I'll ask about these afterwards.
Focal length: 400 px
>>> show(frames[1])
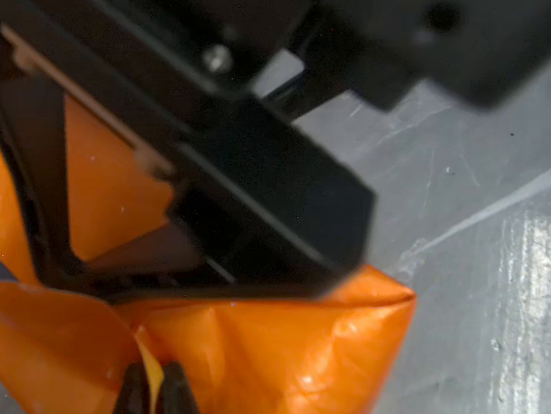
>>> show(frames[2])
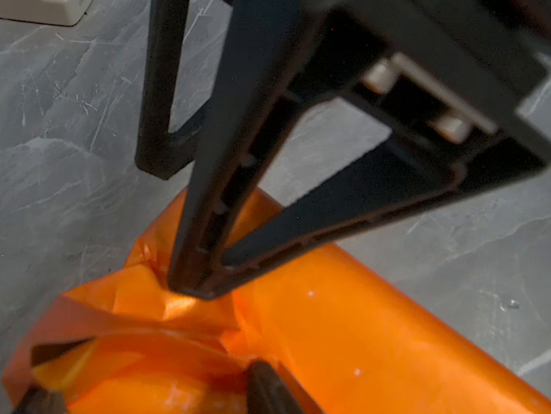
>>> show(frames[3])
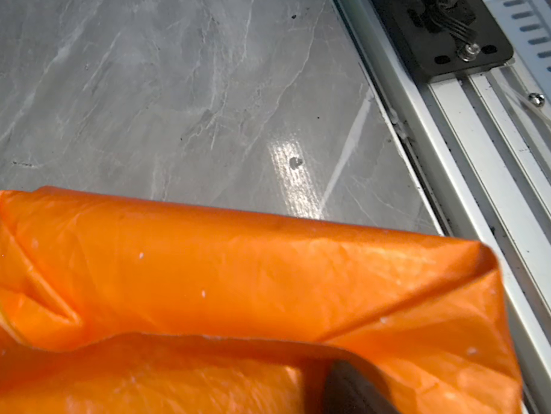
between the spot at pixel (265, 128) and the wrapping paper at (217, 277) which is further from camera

the spot at pixel (265, 128)

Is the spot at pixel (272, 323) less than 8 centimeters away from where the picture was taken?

no

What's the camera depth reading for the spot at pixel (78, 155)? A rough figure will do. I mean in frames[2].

about 26 centimeters

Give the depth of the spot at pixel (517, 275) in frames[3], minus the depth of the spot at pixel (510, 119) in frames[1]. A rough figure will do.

4 centimeters

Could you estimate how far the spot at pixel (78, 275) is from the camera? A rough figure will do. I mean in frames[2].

about 23 centimeters

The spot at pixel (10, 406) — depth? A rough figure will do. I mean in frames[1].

about 22 centimeters

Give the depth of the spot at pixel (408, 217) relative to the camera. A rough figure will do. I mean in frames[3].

about 28 centimeters

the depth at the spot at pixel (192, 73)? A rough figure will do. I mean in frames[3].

about 27 centimeters

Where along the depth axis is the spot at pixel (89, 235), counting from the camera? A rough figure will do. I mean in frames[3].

about 10 centimeters

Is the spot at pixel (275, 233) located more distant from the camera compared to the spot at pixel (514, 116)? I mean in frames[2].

yes

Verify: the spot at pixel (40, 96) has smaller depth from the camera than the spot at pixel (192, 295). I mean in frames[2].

no

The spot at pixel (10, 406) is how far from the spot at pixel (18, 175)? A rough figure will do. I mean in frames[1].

about 22 centimeters

